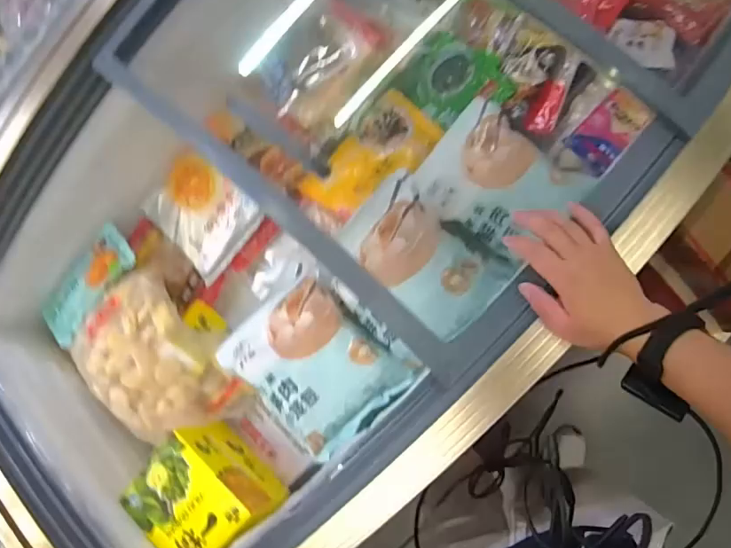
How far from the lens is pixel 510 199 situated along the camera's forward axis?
30.60 inches

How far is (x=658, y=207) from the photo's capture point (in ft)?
1.608

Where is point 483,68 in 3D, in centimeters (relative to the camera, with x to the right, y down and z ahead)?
(21.1, -36.3, 89.5)

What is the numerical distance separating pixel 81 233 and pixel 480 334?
2.359ft

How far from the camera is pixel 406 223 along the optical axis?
73.8cm

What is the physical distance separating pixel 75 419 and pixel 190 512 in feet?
0.875

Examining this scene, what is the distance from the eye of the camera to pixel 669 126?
0.505 meters

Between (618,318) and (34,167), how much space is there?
803 mm

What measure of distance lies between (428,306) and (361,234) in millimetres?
158

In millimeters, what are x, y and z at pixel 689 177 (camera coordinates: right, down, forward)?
(333, -113, 485)

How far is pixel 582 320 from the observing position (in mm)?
459

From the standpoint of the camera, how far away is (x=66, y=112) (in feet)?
2.315

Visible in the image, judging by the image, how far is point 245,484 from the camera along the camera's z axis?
73.0cm

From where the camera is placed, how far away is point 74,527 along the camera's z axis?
2.124 feet

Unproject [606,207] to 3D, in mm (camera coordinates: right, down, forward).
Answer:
(242, -75, 510)

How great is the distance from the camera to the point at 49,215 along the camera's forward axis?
79.5 cm
